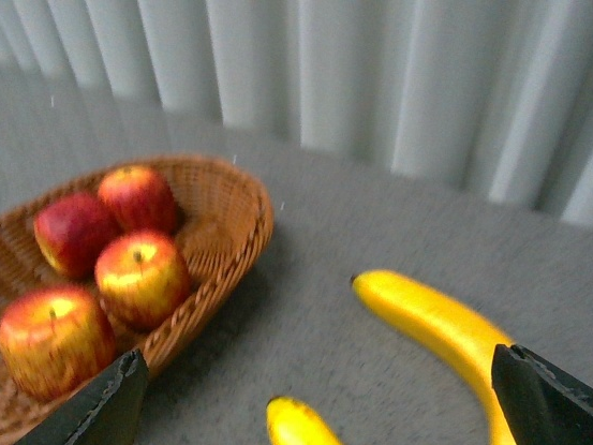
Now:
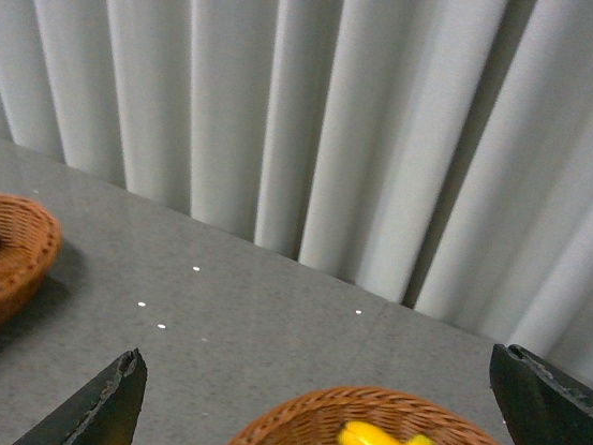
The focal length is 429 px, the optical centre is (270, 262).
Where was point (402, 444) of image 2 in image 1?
out of view
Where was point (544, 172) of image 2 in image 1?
out of view
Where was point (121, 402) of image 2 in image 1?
on the gripper
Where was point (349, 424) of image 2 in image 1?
out of view
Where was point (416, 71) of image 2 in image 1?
out of view
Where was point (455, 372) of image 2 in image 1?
out of view
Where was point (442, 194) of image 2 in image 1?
out of view
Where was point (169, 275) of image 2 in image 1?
[398, 245]
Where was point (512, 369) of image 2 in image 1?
on the gripper
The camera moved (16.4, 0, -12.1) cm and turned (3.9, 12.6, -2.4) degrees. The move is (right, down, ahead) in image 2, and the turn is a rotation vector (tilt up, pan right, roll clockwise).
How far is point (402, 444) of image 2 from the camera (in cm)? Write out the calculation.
Same point in image 1: out of view, so can't triangulate
Depth by eye ≈ 33.8 cm
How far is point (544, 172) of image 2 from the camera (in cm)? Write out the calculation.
Same point in image 1: out of view, so can't triangulate
Depth by eye ≈ 42.7 cm
